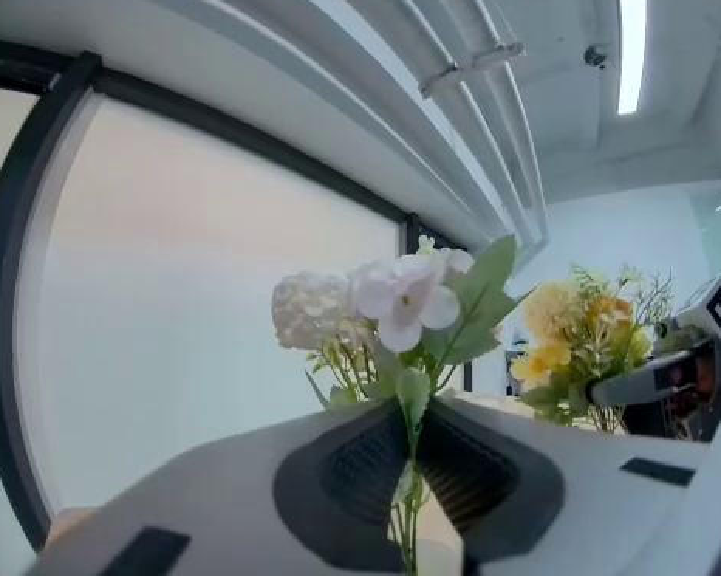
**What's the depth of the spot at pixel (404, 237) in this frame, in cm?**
I'd estimate 143.0 centimeters.

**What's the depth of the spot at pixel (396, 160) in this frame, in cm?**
I'd estimate 93.2 centimeters.

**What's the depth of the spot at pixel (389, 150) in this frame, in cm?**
I'd estimate 88.1 centimeters.

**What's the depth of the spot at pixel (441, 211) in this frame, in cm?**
I'd estimate 137.9 centimeters.

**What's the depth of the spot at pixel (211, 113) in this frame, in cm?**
I'd estimate 65.2 centimeters.

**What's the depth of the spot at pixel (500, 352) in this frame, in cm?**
I'd estimate 205.4 centimeters.

